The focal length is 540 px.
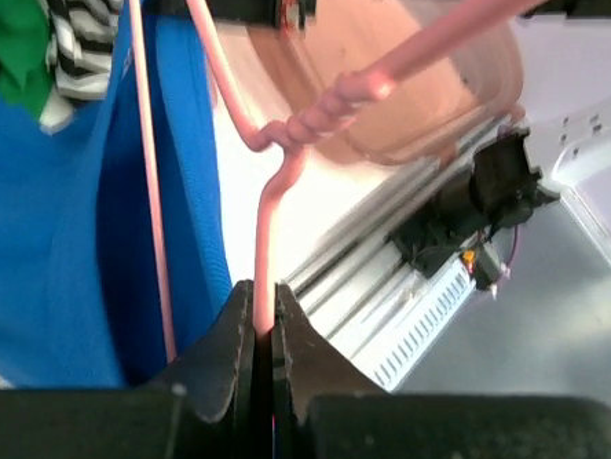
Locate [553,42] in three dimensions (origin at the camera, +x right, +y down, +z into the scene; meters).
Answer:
(0.365, -0.276, 0.800)

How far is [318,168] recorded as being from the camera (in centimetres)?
60.2

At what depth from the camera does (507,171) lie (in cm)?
56.3

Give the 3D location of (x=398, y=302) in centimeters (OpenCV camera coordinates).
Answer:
(10.0, 7.9, 59.0)

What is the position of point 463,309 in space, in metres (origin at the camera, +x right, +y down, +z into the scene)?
(0.184, 0.093, 0.641)

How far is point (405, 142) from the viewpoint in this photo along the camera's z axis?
23.76 inches

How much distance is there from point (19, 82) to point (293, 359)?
42.8cm

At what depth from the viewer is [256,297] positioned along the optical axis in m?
0.120

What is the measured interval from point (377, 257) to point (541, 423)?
0.570 meters

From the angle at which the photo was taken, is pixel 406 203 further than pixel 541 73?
No

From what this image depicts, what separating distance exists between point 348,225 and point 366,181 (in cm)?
6.9

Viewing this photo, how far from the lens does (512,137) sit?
1.869ft

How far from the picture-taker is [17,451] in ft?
0.099

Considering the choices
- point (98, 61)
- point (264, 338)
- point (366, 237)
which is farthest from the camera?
point (366, 237)

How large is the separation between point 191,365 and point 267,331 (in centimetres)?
2.2

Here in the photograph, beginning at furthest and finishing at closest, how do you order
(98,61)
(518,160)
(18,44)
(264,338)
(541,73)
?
1. (541,73)
2. (518,160)
3. (98,61)
4. (18,44)
5. (264,338)

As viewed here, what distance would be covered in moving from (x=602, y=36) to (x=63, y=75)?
70.7 centimetres

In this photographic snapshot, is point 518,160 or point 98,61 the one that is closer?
point 98,61

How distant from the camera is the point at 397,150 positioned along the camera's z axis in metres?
0.561

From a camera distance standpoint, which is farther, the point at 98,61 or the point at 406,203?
the point at 406,203

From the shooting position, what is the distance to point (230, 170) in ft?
1.760

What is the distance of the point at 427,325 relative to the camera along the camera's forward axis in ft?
1.966

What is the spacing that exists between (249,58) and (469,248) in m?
0.351
